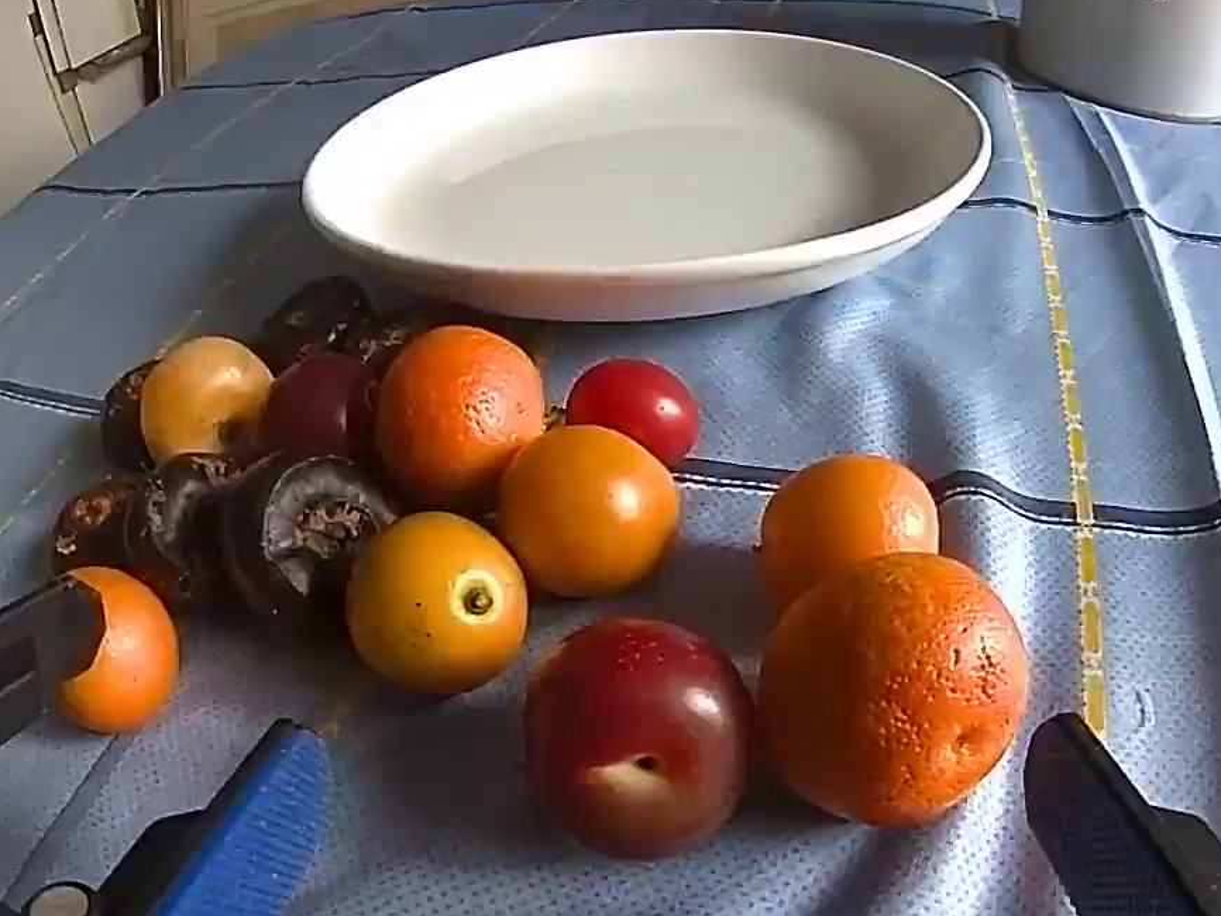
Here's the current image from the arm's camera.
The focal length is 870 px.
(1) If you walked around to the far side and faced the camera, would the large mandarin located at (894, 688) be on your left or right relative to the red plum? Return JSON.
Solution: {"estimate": "left"}
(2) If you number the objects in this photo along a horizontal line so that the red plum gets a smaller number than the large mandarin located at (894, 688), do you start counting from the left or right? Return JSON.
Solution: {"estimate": "left"}
